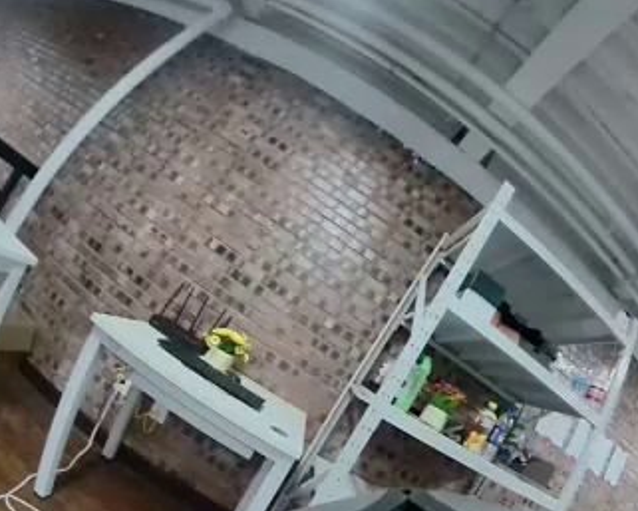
Input: Distance of the point at (452, 229) from the lens? Use a full sentence.
Output: Along the camera's viewing axis, the point at (452, 229) is 1.70 m out.
Input: distance from camera to the point at (633, 412)? Use a full sentence.
Output: The distance from the camera to the point at (633, 412) is 1.36 m.
Input: At which pixel can you see the keyboard, and how far away, in m?
Output: (209, 370), 1.03 m
